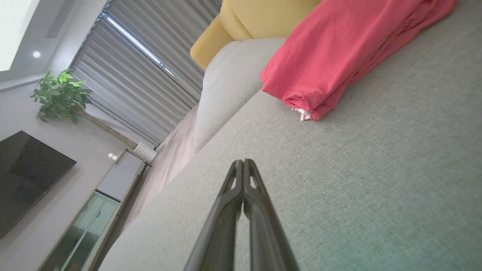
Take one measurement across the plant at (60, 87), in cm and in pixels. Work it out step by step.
True size: about 68.5 cm
Opposite edges: (60, 117), (61, 71)
Size in the image = sqrt((61 - 60)^2 + (117 - 71)^2) = 46 px
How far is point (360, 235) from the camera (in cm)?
12.5
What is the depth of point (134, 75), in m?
3.330
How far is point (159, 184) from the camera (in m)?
2.043
